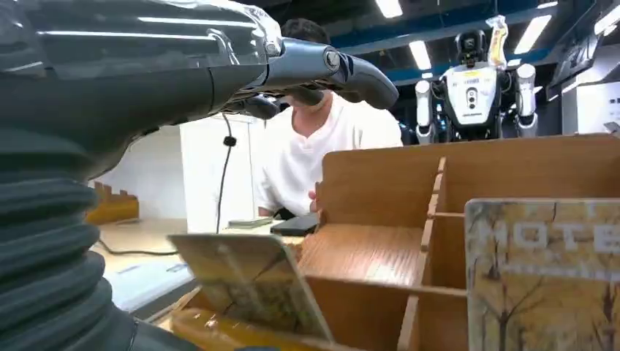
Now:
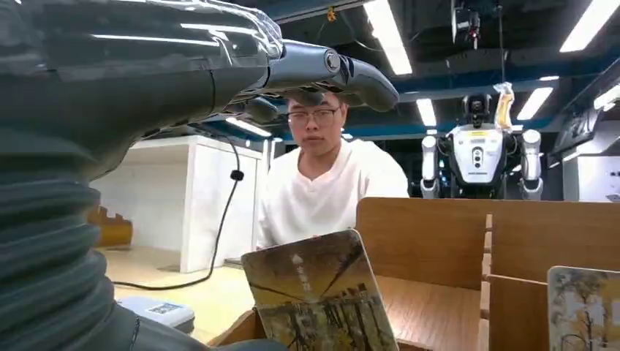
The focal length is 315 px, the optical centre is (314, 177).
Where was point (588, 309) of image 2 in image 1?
[495, 234]
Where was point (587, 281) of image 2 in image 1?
[494, 211]
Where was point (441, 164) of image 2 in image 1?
[438, 108]
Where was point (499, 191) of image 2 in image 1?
[495, 130]
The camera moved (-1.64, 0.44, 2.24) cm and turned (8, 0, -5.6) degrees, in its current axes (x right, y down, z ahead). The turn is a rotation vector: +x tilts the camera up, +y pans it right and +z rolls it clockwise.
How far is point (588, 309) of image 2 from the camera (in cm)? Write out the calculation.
In image 1: (495, 234)
Lens distortion: small
With the camera's turn undone = (495, 234) rotated by (-8, 0, 5.6) degrees = (493, 299)
Shift in x = 493 - 588 = -95 px
Pixels from centre = 493 - 314 = 179 px
Depth = (focal length * move right - pixels from centre * move ahead) / shift = (315 * (-1.64) - 179 * 2.24) / (-95) = (-516.6 - 400.96) / (-95) = -917.56 / (-95) = 9.7 cm
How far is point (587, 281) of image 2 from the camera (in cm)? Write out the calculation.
In image 1: (494, 211)
Lens distortion: small
With the camera's turn undone = (494, 211) rotated by (-8, 0, 5.6) degrees = (493, 275)
Shift in x = 493 - 587 = -94 px
Pixels from centre = 493 - 314 = 179 px
Depth = (focal length * move right - pixels from centre * move ahead) / shift = (315 * (-1.64) - 179 * 2.24) / (-94) = (-516.6 - 400.96) / (-94) = -917.56 / (-94) = 9.8 cm
